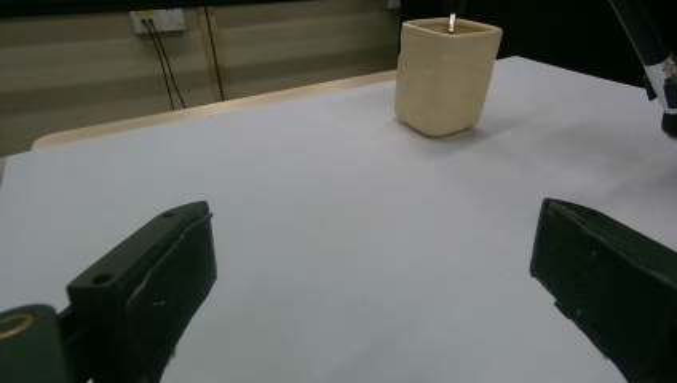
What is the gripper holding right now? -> Nothing, it's empty
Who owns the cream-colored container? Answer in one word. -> Unknown
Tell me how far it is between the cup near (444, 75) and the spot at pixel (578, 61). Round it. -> About 0.86 meters.
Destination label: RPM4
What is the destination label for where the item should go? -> The destination label is RPM4.
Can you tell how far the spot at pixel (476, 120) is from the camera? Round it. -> Depth: 0.39 meters.
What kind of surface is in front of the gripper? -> A plain white tabletop
